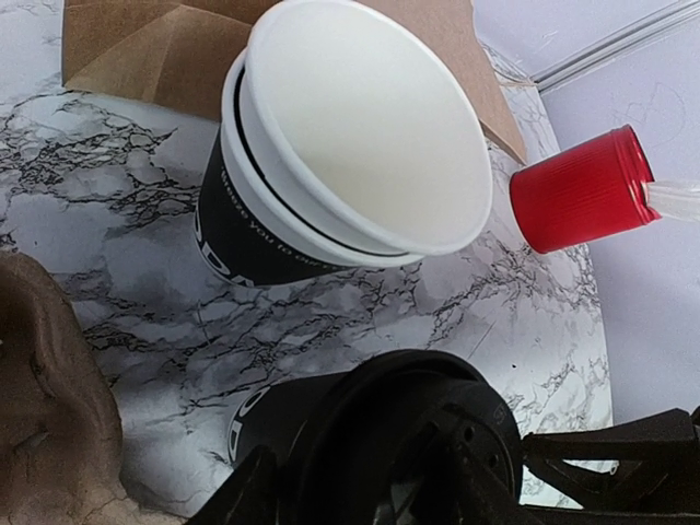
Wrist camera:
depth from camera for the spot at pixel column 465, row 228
10.5 cm

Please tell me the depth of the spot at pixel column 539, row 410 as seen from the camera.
33.6 cm

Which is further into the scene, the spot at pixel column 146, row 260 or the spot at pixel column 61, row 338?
the spot at pixel column 146, row 260

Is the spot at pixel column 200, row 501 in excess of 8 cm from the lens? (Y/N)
Y

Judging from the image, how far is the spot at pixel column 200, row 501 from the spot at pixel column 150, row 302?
10.3 cm

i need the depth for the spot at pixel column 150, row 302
16.0 cm

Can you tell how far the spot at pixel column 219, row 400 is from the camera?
16.9 cm

